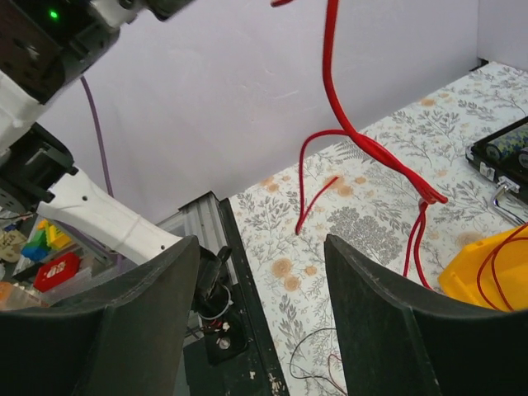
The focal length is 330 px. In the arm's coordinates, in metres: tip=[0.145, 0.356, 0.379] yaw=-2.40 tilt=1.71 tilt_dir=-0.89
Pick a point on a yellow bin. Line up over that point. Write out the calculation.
Yellow bin: at (457, 280)
Spot straight below the gripper: below the image
Error right in the image ≈ 0.141 m
Error up in the image ≈ 0.141 m
Image right, in the arm's axes = (cos(yaw), sin(yaw)) = (cos(-2.40), sin(-2.40)) = (-0.737, -0.675)
Image up, in the arm's axes = (-sin(yaw), cos(yaw)) = (0.675, -0.737)
Move = error right * image right + error up * image up = 0.141 * (-0.737, -0.675) + 0.141 * (0.675, -0.737) = (-0.009, -0.199) m
Goal = tip + move = (0.145, 0.356) + (-0.009, -0.199) = (0.136, 0.157) m
Length of the move = sqrt((-0.009)^2 + (-0.199)^2) = 0.199 m
Lined up before the move (within 0.02 m)? 0.199 >= 0.02, so no
